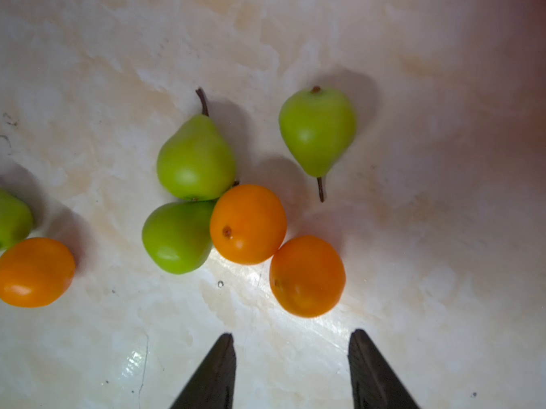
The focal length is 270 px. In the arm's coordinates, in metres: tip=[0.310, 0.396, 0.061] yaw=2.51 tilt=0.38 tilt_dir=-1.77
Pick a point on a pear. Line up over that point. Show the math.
Pear: pixel (195, 160)
Where the gripper would land: (298, 315)
Offset right in the picture ≈ -0.041 m
Offset up in the picture ≈ 0.060 m
Picture right, in the arm's axes = (cos(yaw), sin(yaw)) = (cos(2.51), sin(2.51)) = (-0.807, 0.590)
Picture up, in the arm's axes = (-sin(yaw), cos(yaw)) = (-0.590, -0.807)
Move = offset right × picture right + offset up × picture up = -0.041 × (-0.807, 0.590) + 0.060 × (-0.590, -0.807) = (-0.002, -0.073) m
New position = tip + move = (0.310, 0.396) + (-0.002, -0.073) = (0.308, 0.323) m
Length of the move = √((-0.002)² + (-0.073)²) = 0.073 m
Lined up already (within 0.02 m)? 0.073 ≥ 0.02, so no
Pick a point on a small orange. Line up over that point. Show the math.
Small orange: pixel (34, 271)
Where the gripper would land: (298, 315)
Offset right in the picture ≈ -0.129 m
Offset up in the picture ≈ 0.009 m
Picture right, in the arm's axes = (cos(yaw), sin(yaw)) = (cos(2.51), sin(2.51)) = (-0.807, 0.590)
Picture up, in the arm's axes = (-sin(yaw), cos(yaw)) = (-0.590, -0.807)
Move = offset right × picture right + offset up × picture up = -0.129 × (-0.807, 0.590) + 0.009 × (-0.590, -0.807) = (0.099, -0.083) m
New position = tip + move = (0.310, 0.396) + (0.099, -0.083) = (0.409, 0.313) m
Length of the move = √(0.099² + (-0.083)²) = 0.129 m
Lined up already (within 0.02 m)? 0.129 ≥ 0.02, so no
